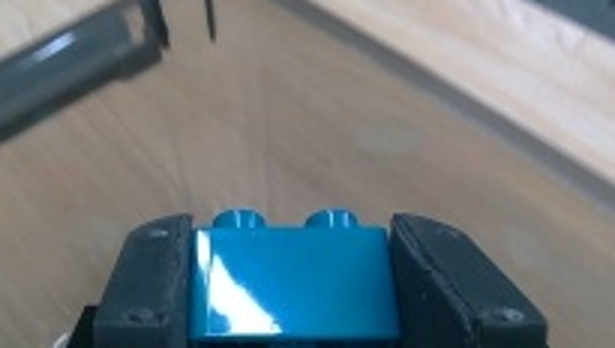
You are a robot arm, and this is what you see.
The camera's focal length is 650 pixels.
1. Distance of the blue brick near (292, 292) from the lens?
roughly 9.5 cm
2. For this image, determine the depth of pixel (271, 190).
roughly 29.2 cm
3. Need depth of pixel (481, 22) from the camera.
roughly 42.9 cm
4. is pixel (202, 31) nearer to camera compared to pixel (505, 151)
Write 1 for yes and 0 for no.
0
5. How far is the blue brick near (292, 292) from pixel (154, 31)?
roughly 16.6 cm
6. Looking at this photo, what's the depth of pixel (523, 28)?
roughly 42.4 cm
